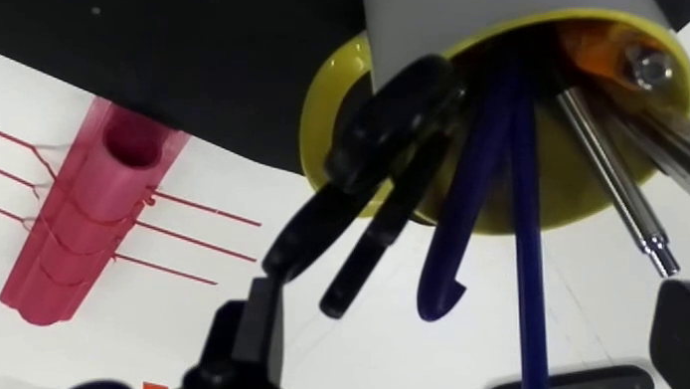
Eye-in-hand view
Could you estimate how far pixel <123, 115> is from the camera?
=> 11.7 in, roughly.
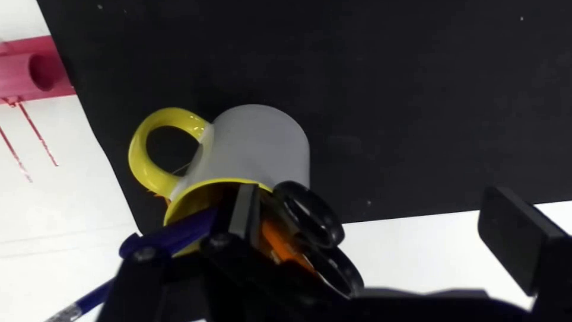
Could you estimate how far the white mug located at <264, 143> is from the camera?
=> 9.8 in, roughly.
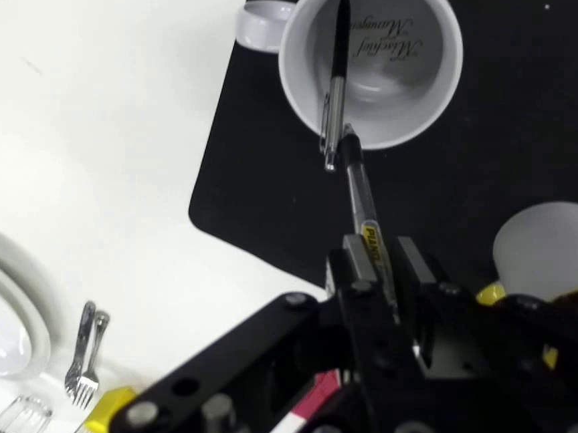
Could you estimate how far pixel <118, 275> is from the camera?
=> 19.3 in, roughly.
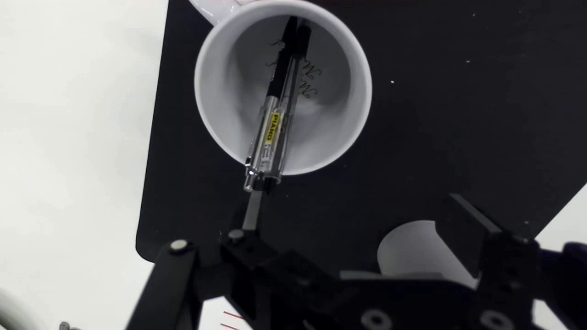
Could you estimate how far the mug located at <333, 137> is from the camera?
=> 7.3 in, roughly.
